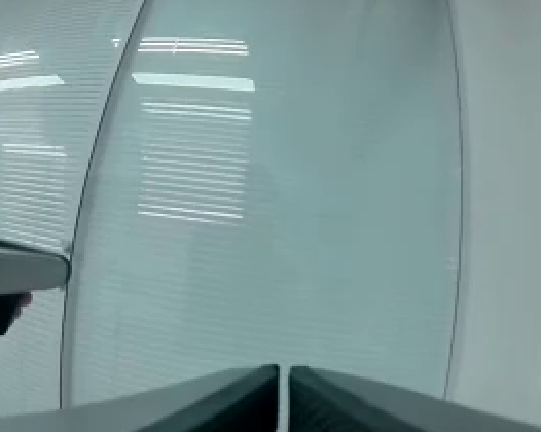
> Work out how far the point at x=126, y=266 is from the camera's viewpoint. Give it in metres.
In this image, the depth of the point at x=126, y=266 is roughly 0.81 m.
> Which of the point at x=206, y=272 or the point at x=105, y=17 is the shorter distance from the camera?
Looking at the point at x=206, y=272 and the point at x=105, y=17, what sits nearer the lens is the point at x=206, y=272.
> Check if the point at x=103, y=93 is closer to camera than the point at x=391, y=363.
no
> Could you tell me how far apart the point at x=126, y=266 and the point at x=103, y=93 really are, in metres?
Straight-line distance, the point at x=126, y=266 to the point at x=103, y=93: 0.54 m.
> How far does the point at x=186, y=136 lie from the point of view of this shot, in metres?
Measured from the camera, the point at x=186, y=136 is 0.85 m away.
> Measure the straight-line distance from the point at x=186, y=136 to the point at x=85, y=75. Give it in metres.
Straight-line distance, the point at x=186, y=136 to the point at x=85, y=75: 0.45 m.
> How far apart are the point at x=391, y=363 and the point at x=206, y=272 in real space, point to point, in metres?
Taking depth into account, the point at x=391, y=363 and the point at x=206, y=272 are 0.55 m apart.
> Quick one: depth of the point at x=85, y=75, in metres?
The point at x=85, y=75 sits 0.90 m from the camera.
